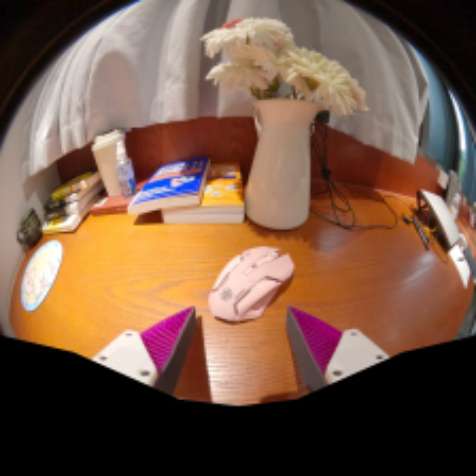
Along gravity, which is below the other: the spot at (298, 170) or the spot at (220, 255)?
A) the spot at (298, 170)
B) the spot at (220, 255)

B) the spot at (220, 255)

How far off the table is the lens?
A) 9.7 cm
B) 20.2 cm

B) 20.2 cm

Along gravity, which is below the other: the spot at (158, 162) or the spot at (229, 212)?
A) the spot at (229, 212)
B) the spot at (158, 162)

A) the spot at (229, 212)

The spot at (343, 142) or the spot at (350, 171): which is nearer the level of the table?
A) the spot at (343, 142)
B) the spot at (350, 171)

B) the spot at (350, 171)

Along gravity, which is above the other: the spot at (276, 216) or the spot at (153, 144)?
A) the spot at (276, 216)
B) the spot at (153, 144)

B) the spot at (153, 144)

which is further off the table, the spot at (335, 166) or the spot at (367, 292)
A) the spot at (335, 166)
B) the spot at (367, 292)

A) the spot at (335, 166)

